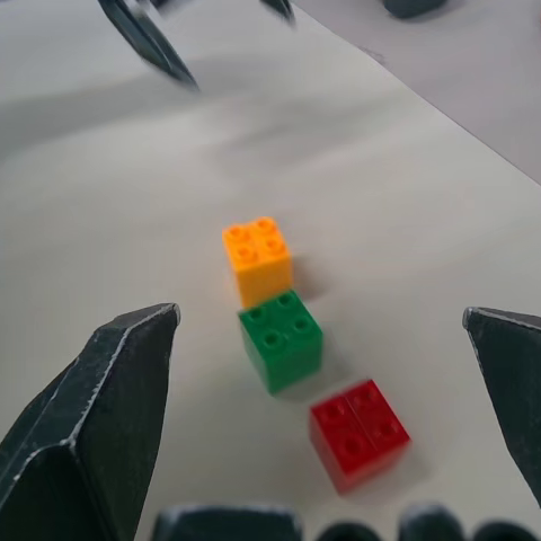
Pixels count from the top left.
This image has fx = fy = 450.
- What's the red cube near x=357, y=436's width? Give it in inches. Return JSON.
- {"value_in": 1.4}
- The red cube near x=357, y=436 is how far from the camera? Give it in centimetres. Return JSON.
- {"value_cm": 17.6}
